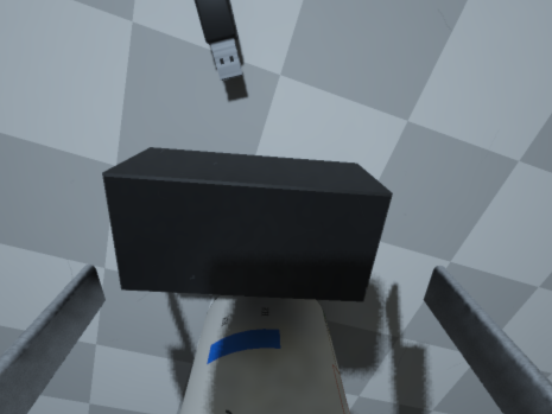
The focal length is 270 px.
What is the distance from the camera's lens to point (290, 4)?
0.310ft

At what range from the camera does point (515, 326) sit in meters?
0.163

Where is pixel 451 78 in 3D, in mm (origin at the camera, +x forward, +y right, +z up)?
(106, 68, 50)

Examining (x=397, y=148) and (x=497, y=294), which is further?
(x=497, y=294)

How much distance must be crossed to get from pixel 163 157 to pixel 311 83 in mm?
63

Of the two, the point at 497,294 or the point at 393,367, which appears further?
the point at 393,367

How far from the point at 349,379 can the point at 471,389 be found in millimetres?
83

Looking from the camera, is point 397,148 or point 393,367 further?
point 393,367

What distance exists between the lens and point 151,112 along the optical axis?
10.8 centimetres

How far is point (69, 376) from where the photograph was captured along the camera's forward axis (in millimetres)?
168

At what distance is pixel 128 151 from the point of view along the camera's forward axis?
11.4 cm

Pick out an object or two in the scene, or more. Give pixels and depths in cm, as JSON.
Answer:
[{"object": "box", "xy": [245, 224], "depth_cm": 8.7}, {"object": "plug", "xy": [217, 21], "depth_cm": 8.8}]

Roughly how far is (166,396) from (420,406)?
0.169m

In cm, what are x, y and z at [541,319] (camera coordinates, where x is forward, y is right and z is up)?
(16.1, 15.2, -6.4)

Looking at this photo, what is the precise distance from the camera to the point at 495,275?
14.7 cm

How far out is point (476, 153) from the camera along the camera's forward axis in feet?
0.391

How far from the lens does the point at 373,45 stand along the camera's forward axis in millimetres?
101

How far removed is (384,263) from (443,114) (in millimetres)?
74
